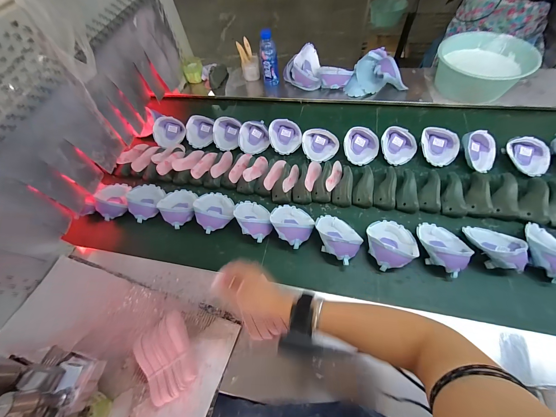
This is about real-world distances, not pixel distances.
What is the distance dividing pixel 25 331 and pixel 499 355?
1.169 m

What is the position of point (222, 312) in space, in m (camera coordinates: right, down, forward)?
(-0.137, 0.253, 0.575)

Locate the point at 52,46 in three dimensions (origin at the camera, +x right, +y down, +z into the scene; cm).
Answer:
(-56.9, -41.1, 59.4)

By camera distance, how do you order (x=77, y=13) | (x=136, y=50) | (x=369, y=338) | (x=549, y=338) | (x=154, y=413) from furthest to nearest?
(x=136, y=50)
(x=77, y=13)
(x=549, y=338)
(x=154, y=413)
(x=369, y=338)

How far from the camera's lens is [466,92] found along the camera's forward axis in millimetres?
918

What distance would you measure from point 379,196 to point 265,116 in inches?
23.58

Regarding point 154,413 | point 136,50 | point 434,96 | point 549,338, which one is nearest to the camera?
point 154,413

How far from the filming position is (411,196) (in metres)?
0.708

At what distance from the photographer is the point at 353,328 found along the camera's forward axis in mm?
354

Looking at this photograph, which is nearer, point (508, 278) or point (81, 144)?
point (508, 278)

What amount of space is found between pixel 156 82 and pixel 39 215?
2.186 feet

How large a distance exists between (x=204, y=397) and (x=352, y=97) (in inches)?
43.51

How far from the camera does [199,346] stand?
0.534 metres

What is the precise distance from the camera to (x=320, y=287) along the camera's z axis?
23.45 inches

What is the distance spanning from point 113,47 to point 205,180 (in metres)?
0.524

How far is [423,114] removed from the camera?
0.933m

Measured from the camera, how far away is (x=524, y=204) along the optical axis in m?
0.679

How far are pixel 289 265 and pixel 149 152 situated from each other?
2.241 ft

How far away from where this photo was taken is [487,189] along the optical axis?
671mm

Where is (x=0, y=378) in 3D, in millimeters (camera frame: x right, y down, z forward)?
(-416, 256, 352)

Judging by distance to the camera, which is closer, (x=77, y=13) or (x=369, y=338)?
(x=369, y=338)

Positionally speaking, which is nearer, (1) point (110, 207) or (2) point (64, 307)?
(2) point (64, 307)

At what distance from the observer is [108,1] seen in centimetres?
74.6
